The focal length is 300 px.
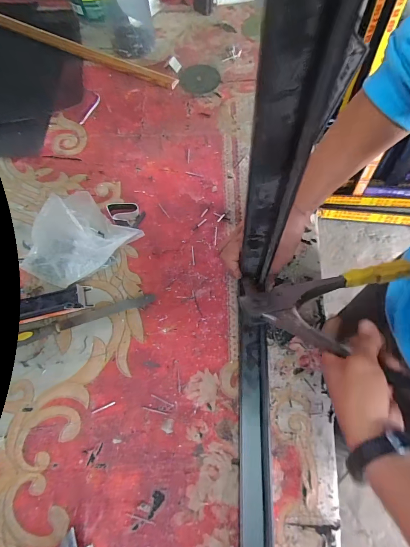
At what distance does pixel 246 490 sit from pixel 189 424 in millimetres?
109

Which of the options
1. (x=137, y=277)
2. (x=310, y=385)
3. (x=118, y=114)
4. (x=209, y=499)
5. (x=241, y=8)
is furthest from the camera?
(x=241, y=8)

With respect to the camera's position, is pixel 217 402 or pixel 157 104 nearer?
pixel 217 402

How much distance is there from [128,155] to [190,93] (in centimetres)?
20.0

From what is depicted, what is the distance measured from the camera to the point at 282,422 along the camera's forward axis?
42.5 centimetres

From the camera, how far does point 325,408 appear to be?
428mm

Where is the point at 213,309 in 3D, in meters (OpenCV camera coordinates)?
(0.013, 0.057, 0.482)

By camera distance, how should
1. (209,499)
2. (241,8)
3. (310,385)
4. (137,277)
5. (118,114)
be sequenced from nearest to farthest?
(209,499), (310,385), (137,277), (118,114), (241,8)

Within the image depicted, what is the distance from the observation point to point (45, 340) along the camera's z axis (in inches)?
18.23

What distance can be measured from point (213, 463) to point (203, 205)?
1.327 ft

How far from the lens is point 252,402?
0.44 meters

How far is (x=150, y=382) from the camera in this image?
44.4cm

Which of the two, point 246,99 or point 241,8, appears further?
point 241,8

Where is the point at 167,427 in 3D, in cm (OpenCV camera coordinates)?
(-5.3, 21.6, 42.4)

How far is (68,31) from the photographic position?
0.70 metres

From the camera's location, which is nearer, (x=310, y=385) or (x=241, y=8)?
(x=310, y=385)

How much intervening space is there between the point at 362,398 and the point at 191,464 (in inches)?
9.60

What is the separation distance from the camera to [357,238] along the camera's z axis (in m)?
1.38

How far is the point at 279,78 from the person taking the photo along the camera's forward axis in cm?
17.3

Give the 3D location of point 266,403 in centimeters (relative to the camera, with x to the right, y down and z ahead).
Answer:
(8.8, 18.7, 43.6)

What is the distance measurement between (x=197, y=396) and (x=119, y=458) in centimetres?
13.0

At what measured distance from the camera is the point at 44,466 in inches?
16.12

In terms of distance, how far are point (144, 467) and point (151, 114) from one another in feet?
2.05
